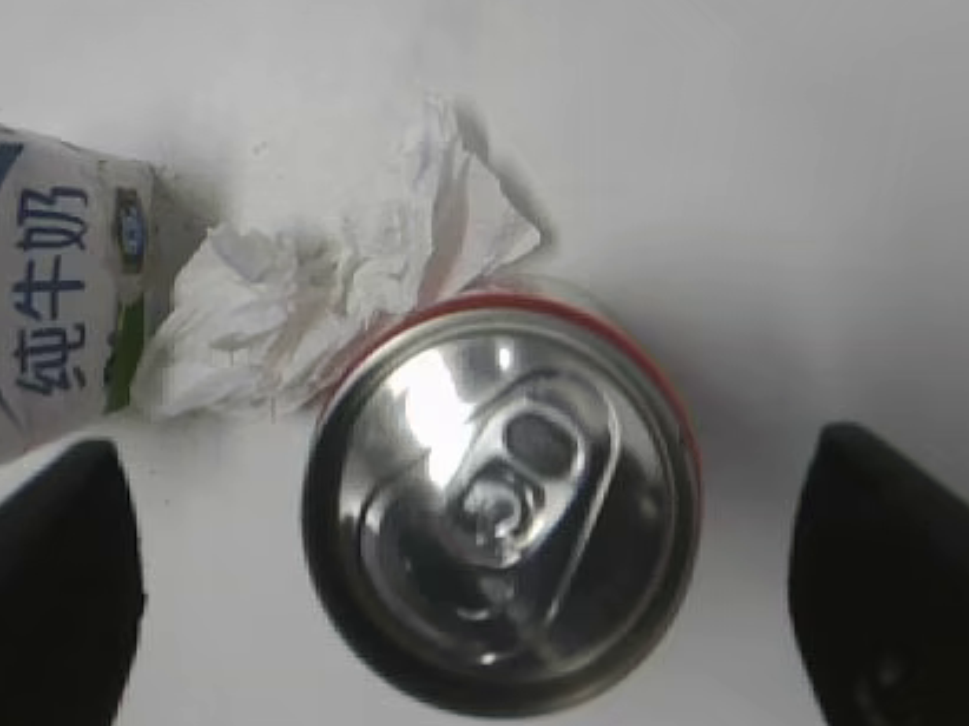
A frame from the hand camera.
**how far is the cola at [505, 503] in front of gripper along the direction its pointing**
1.1 in

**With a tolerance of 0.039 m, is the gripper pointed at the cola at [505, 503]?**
Yes

